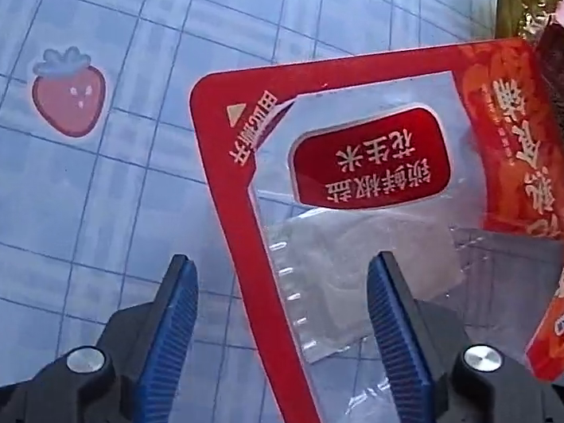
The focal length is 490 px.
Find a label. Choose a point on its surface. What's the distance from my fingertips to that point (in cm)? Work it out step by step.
Where the fingertips would meet: pixel (282, 276), depth ≈ 13.1 cm
Label: pixel (387, 160), depth ≈ 15.0 cm
Ahead = object depth - fingertip depth = 15.0 - 13.1 = 1.9 cm
Right of the fingertips ≈ 3.2 cm
Down from the fingertips ≈ -3.1 cm
Distance = √(ahead² + right² + down²) = √(1.9² + 3.2² + (-3.1)²) = 4.8 cm
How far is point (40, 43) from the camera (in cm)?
15.8
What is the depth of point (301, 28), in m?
0.206
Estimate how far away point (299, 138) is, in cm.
14.0
